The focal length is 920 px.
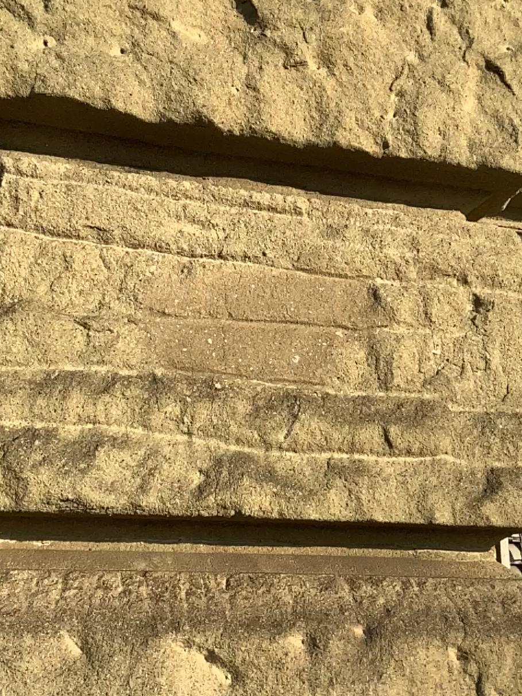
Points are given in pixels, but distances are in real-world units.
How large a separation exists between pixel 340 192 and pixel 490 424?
397mm

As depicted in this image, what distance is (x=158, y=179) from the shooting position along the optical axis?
121 centimetres

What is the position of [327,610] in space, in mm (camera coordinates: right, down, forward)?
(76, 302, 1069)

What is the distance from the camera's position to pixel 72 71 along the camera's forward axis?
3.81 ft

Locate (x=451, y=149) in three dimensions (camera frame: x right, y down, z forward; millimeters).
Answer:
(275, -287, 1313)

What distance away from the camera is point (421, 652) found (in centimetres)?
108

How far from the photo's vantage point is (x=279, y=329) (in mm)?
1179

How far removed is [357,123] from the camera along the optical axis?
1285 millimetres

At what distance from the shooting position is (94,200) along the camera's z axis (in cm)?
116

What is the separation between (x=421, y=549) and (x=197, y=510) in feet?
1.17

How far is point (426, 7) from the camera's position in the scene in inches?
53.4

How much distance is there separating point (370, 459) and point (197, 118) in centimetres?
50

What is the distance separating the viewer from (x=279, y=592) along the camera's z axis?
1078 mm

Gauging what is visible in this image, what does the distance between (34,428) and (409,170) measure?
672 millimetres

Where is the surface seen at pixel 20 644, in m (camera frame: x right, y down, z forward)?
(-0.25, 0.30, 0.95)

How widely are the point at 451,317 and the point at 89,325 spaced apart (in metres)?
0.50

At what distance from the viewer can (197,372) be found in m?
1.12
